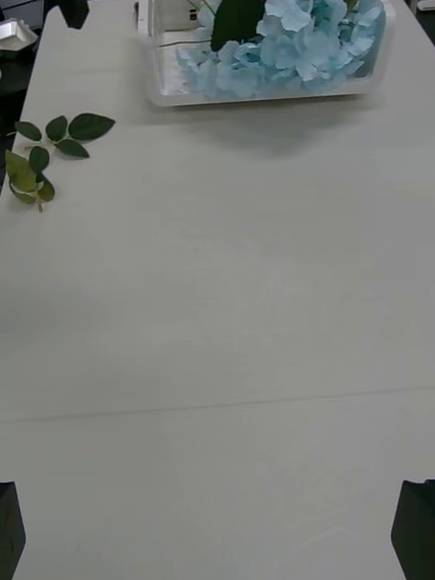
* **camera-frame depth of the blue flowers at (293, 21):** 55.3 centimetres
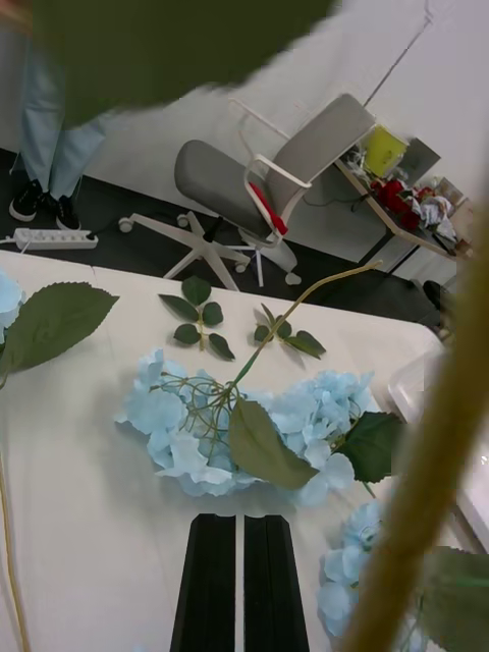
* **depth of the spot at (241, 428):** 37.9 centimetres
